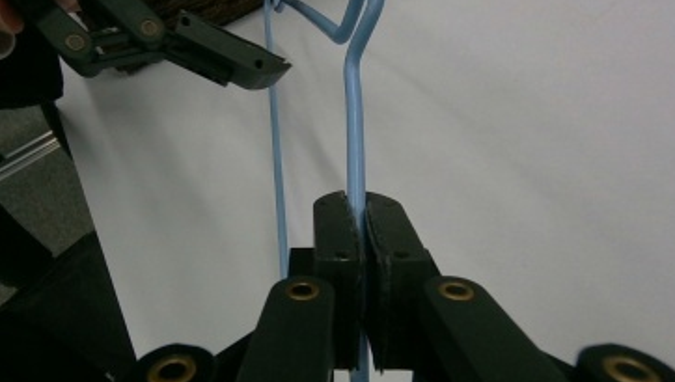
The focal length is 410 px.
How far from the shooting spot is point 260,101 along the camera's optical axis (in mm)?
291

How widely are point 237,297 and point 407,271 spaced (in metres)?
0.162

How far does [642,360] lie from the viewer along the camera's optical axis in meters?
0.057

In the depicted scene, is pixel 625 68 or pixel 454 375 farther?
pixel 625 68

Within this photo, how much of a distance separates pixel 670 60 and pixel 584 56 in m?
0.046

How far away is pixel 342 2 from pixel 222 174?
7.06 inches

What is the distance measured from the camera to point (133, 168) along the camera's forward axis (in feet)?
0.906

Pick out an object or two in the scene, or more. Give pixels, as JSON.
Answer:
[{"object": "blue wire", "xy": [353, 118]}]

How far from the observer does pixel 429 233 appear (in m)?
0.223

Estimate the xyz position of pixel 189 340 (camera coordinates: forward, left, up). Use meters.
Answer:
(0.209, 0.079, -0.079)

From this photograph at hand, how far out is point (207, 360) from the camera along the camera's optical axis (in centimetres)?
5.7

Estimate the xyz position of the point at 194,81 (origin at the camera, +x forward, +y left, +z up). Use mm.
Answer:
(313, 112, 86)

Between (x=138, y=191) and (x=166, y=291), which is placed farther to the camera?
(x=138, y=191)

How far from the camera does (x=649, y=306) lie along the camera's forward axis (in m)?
0.191

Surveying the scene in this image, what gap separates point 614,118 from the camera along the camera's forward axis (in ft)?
0.802

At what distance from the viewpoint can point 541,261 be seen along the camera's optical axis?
20.7 centimetres

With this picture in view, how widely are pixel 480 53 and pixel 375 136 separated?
0.099m
